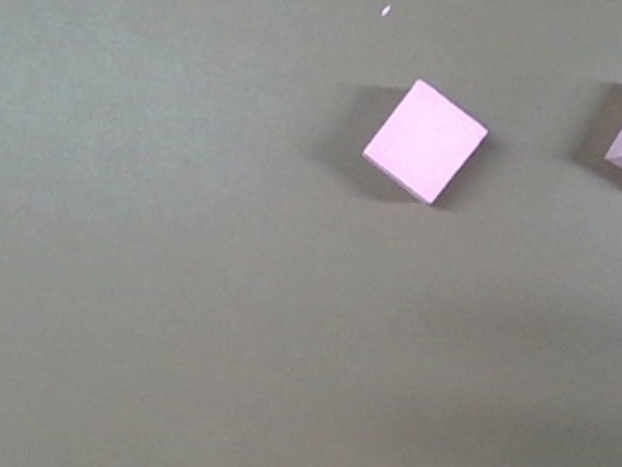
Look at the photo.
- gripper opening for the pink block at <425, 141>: 57 mm
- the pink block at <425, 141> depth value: 541 mm
